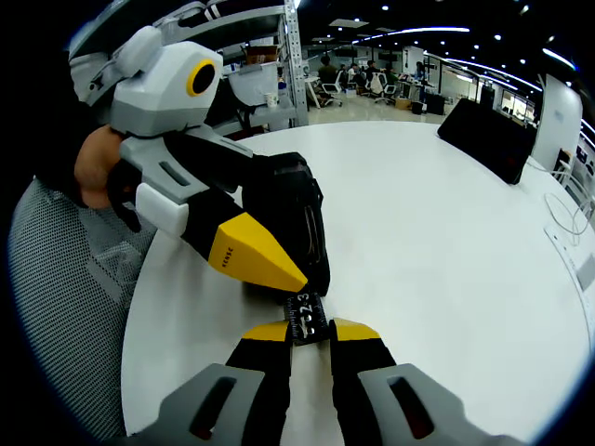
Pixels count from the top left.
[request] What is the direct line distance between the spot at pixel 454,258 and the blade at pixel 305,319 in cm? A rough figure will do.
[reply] 14 centimeters
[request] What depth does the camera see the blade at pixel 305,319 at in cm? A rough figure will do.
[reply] Looks like 11 centimeters.
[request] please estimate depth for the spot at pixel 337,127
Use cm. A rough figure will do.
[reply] 40 centimeters or so.
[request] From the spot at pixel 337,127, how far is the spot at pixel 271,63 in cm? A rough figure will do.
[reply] My estimate is 86 centimeters.
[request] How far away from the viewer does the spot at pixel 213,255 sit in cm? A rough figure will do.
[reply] 9 centimeters.
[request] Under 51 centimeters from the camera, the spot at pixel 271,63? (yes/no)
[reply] no
